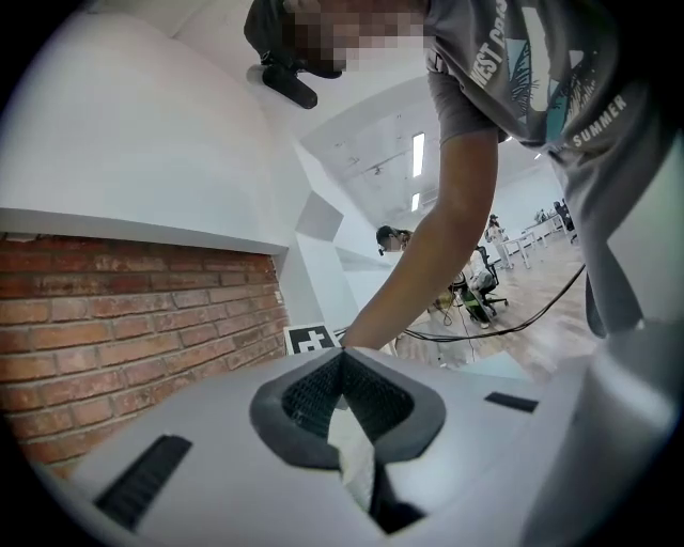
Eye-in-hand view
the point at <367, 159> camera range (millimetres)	2408
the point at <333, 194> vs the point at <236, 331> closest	point at <236, 331>
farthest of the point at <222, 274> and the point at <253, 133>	point at <253, 133>
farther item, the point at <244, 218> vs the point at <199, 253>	point at <244, 218>
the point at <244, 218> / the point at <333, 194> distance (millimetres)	654
